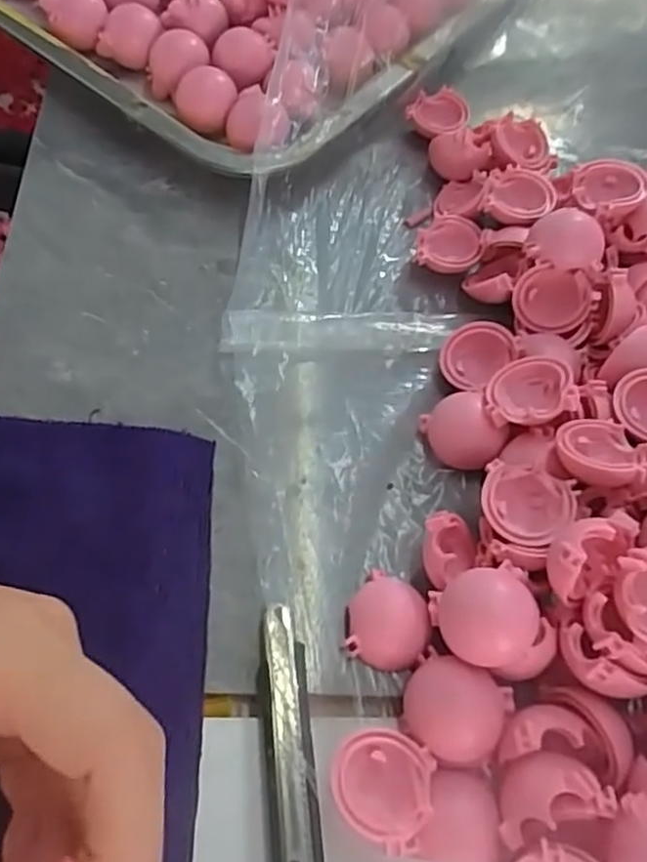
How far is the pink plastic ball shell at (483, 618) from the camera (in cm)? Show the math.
Endpoints: (437, 618), (540, 618)
Actual span ≈ 3.2 cm
Span in the image = 540 - 437 = 103 px
Focal length ≈ 700 px
Distance = focal length * actual span / span in the image = 700 * 3.2 / 103 = 21.7 cm
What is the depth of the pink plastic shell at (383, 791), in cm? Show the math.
Endpoints: (392, 729), (392, 854)
Actual span ≈ 3.6 cm
Span in the image = 854 - 729 = 125 px
Distance = focal length * actual span / span in the image = 700 * 3.6 / 125 = 20.2 cm
